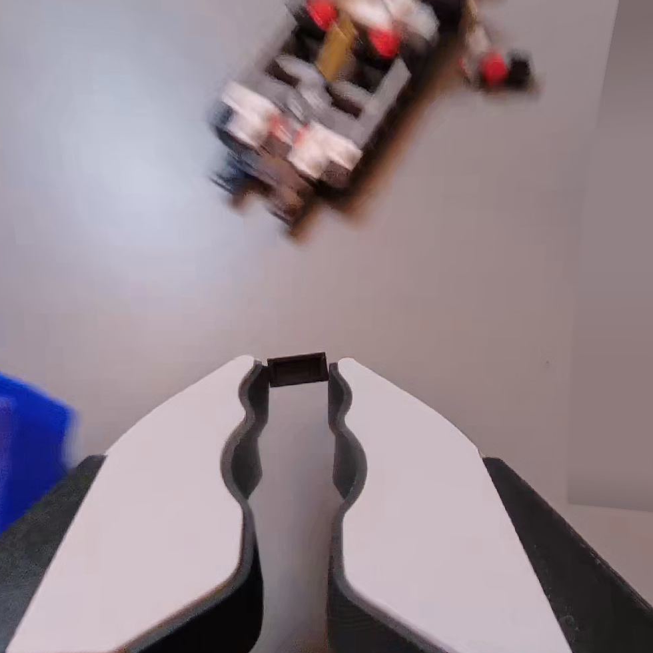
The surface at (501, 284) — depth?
18.1 centimeters
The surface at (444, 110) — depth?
20.3 centimeters
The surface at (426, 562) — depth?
7.1 centimeters
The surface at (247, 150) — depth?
19.3 centimeters
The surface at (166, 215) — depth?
19.6 centimeters
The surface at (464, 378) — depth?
17.2 centimeters
